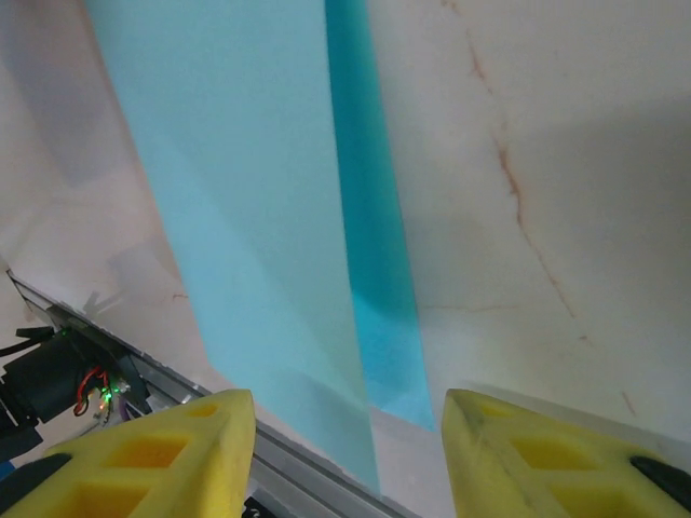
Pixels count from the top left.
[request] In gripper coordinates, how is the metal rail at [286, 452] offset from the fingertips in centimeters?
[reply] Should be 3 centimetres to the left, 10 centimetres down and 7 centimetres forward.
